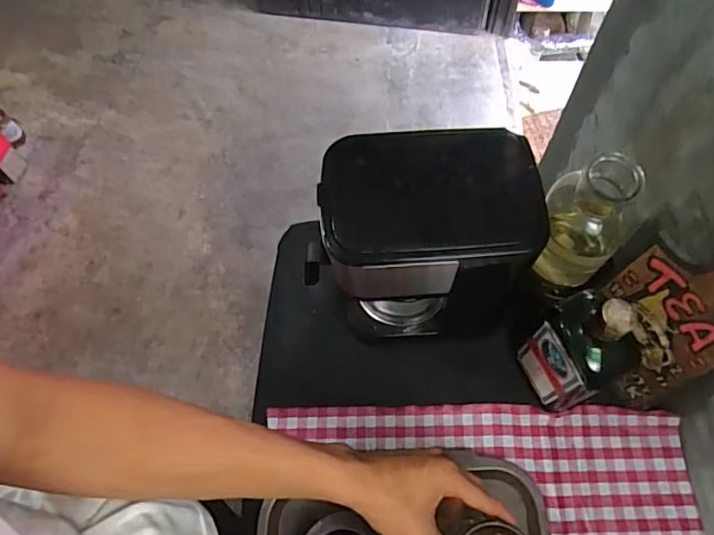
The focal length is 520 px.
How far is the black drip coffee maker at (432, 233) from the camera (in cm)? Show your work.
Edge pixels: (319, 233), (549, 233)
Real size ≈ 24.9 cm
Size in pixels = 549 − 319 = 230 px
Depth = focal length × real size / size in pixels = 520 × 24.9 / 230 = 56.3 cm
